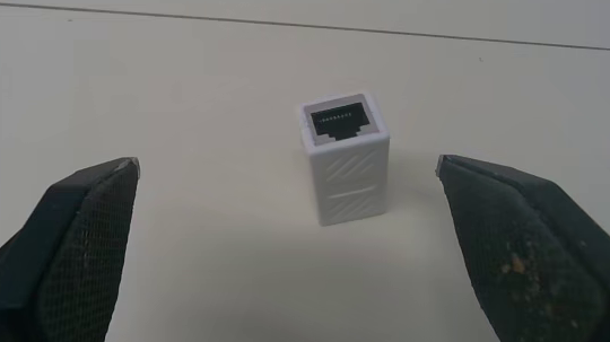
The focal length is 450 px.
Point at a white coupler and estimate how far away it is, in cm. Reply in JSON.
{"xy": [345, 158], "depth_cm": 12.1}
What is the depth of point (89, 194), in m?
0.074
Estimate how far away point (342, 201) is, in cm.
13.4
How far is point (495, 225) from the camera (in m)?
0.078
